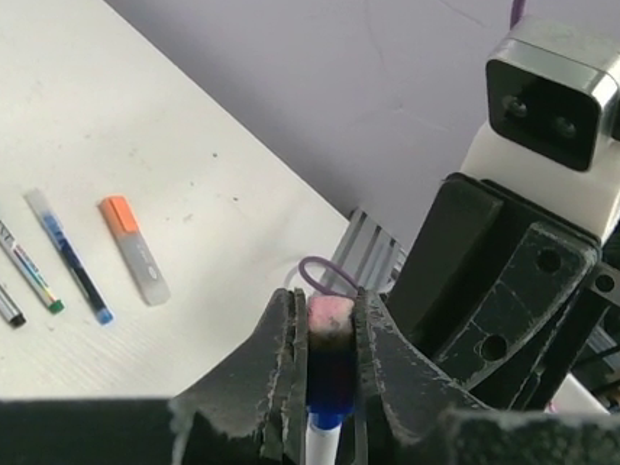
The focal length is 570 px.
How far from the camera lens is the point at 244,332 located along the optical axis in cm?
58.7

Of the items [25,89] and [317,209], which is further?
[317,209]

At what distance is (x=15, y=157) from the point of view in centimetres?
53.9

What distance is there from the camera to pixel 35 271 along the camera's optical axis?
1.574 feet

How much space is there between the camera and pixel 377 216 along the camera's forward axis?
845 mm

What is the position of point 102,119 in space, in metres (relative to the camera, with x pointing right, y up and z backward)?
(-0.227, 0.124, -0.631)

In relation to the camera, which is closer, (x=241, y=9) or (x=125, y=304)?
(x=125, y=304)

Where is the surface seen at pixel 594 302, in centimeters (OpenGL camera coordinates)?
(9.9, -2.4, -19.2)

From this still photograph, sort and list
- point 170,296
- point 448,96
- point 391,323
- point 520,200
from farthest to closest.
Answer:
point 448,96 → point 170,296 → point 520,200 → point 391,323

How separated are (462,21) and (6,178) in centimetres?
50.0

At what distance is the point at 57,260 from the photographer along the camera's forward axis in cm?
50.8

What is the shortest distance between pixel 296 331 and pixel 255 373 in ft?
0.07

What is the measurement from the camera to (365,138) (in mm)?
771

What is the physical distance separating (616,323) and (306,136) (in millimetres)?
2083

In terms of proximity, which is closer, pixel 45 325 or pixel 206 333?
pixel 45 325

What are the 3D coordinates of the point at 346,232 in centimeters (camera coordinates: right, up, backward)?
(5.2, 0.0, -79.1)

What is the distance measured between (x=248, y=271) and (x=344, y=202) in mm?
255

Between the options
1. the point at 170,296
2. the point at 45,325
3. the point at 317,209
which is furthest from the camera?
the point at 317,209

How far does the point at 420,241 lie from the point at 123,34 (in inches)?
25.56

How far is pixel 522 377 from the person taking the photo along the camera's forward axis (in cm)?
19.4

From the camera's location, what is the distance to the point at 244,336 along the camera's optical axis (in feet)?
1.92

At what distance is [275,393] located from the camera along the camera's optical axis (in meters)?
0.08

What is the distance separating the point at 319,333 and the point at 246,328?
1.576ft
